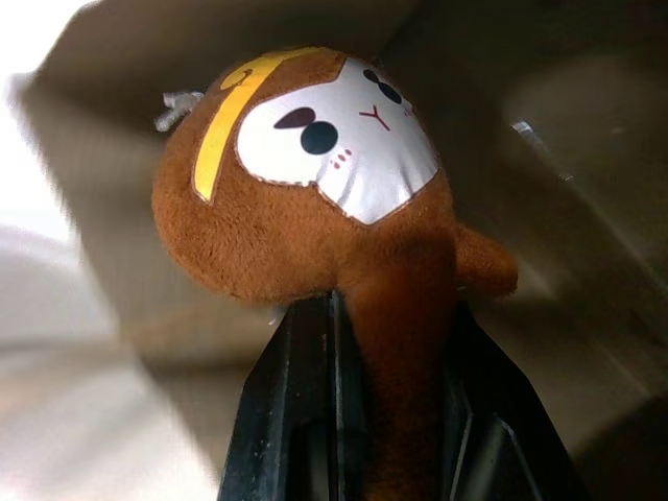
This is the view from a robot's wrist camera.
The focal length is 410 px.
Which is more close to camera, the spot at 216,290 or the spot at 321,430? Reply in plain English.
The spot at 321,430 is closer to the camera.
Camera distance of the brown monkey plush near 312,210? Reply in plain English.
It's 8.0 cm away.
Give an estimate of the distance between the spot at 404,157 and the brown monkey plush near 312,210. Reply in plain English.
Roughly 2.2 cm in a straight line.
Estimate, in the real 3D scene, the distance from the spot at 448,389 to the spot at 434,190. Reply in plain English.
About 3.9 cm apart.
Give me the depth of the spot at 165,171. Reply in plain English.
Around 9.9 cm.
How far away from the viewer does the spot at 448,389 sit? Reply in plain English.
Approximately 6.5 cm.
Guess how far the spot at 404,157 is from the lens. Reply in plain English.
Looks like 8.4 cm.
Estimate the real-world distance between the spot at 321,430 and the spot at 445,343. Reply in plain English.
The distance is about 2.6 cm.
